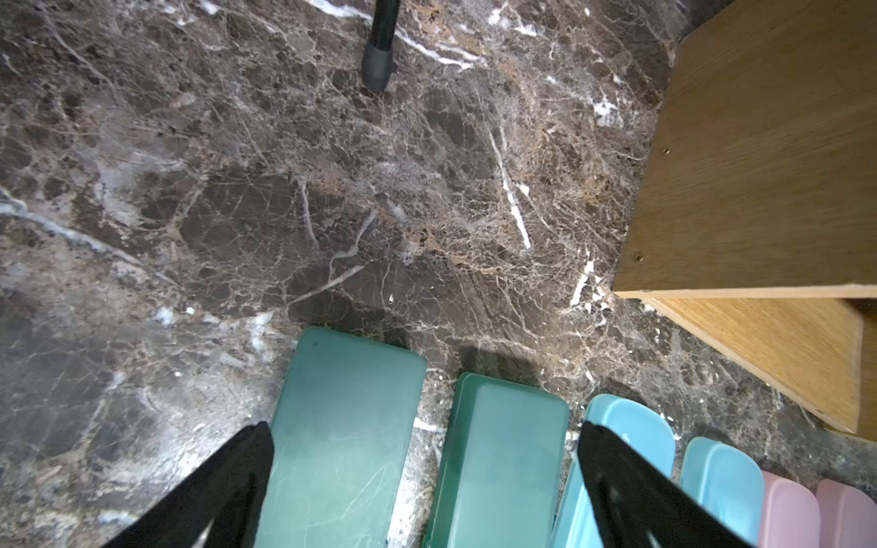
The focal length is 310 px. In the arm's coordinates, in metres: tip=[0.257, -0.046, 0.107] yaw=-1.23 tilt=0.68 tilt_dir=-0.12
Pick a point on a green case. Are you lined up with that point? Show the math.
Green case: pixel (494, 501)
Where the gripper would land if lowered straight down: (386, 388)
Error right in the image ≈ 0.063 m
Error up in the image ≈ -0.063 m
Image right, in the arm's axes = (cos(yaw), sin(yaw)) = (cos(-1.23), sin(-1.23)) = (0.334, -0.942)
Image up, in the arm's axes = (-sin(yaw), cos(yaw)) = (0.942, 0.334)
Move = error right * image right + error up * image up = 0.063 * (0.334, -0.942) + (-0.063) * (0.942, 0.334) = (-0.038, -0.080) m
New position = tip + move = (0.257, -0.046) + (-0.038, -0.080) = (0.219, -0.126) m
Length of the move = sqrt((-0.038)^2 + (-0.080)^2) = 0.089 m
Lined up (within 0.02 m)? 0.089 >= 0.02, so no
